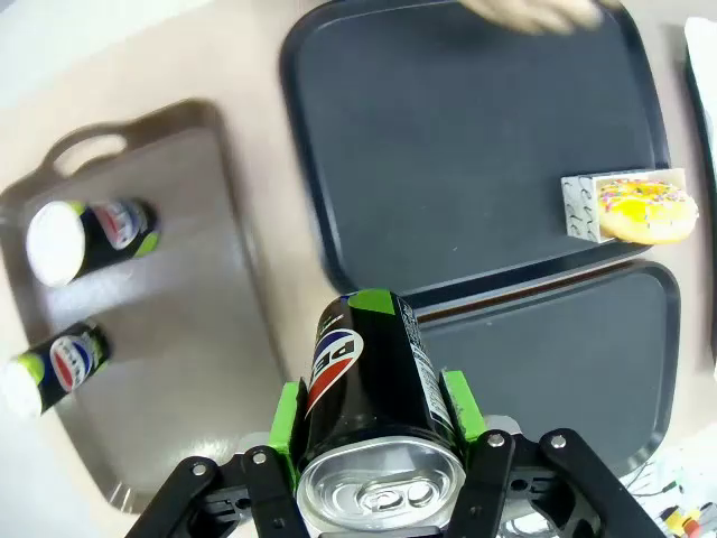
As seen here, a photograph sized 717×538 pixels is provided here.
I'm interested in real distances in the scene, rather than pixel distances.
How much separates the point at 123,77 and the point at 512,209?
364 mm

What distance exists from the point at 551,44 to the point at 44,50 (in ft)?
1.638

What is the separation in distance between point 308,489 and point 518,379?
0.302 m

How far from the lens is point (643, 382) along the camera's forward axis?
354mm

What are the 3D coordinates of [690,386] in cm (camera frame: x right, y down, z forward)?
(40.3, 13.6, 36.1)

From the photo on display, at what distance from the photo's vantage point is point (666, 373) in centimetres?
35.1

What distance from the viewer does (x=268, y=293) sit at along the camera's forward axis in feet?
1.099

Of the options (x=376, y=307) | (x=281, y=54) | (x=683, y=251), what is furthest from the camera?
(x=683, y=251)

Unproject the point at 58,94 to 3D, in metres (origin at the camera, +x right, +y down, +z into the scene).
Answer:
(-0.298, -0.179, 0.297)

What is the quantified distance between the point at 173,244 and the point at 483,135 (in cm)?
27.5

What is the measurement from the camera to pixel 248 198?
1.046 feet

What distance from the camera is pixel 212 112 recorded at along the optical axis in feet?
0.946

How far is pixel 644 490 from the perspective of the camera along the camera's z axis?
0.573m

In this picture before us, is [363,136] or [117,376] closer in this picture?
[363,136]

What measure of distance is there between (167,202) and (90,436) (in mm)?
291

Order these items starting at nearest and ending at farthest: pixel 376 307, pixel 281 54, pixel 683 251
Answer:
pixel 376 307 → pixel 281 54 → pixel 683 251

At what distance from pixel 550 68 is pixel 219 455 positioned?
1.572 ft

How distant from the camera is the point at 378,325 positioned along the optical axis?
159 mm

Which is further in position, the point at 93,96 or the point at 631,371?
the point at 631,371

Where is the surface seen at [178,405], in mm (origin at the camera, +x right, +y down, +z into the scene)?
(-176, 128, 358)

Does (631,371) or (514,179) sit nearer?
(514,179)

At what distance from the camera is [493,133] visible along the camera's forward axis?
1.001ft

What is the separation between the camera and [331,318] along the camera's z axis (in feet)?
0.570
